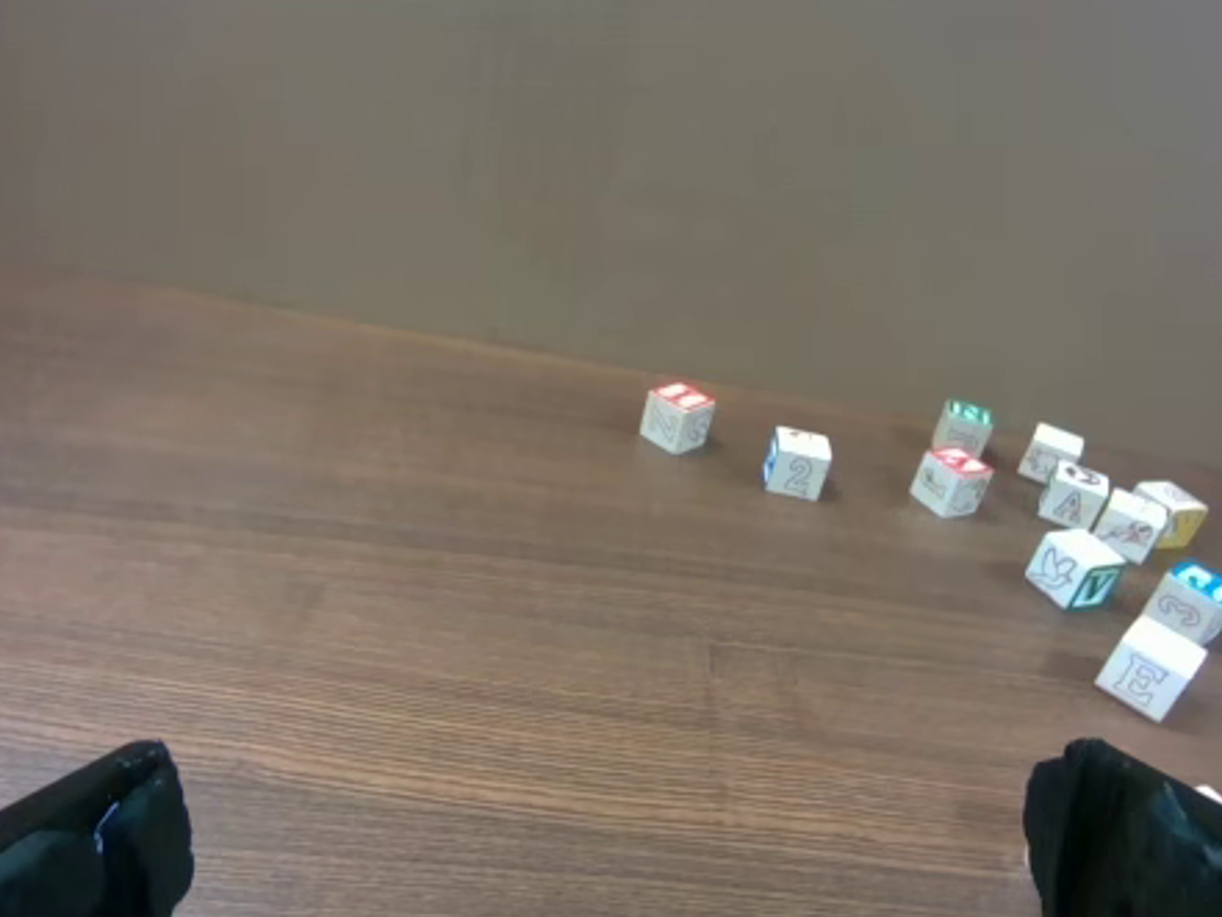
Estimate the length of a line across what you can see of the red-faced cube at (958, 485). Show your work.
Real size ≈ 4.0 cm
Opposite edges: (919, 466), (981, 497)
Size in pixels = sqrt((981 - 919)^2 + (497 - 466)^2) = 69 px
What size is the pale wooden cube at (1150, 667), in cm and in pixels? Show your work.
Real size ≈ 3.7 cm
Opposite edges: (1128, 703), (1173, 633)
Size in pixels = sqrt((1173 - 1128)^2 + (703 - 633)^2) = 83 px
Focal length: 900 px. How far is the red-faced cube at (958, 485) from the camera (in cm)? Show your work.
Distance = focal length * real size / size in pixels = 900 * 4.0 / 69 = 52.2 cm
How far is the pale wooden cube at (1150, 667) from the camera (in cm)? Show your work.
Distance = focal length * real size / size in pixels = 900 * 3.7 / 83 = 40.1 cm
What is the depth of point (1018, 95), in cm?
53.4
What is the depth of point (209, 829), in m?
0.27
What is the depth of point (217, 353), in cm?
52.5
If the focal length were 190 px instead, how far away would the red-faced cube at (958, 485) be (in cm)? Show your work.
Distance = focal length * real size / size in pixels = 190 * 4.0 / 69 = 11.0 cm
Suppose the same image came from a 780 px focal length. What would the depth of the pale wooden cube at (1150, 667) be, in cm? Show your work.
Distance = focal length * real size / size in pixels = 780 * 3.7 / 83 = 34.8 cm
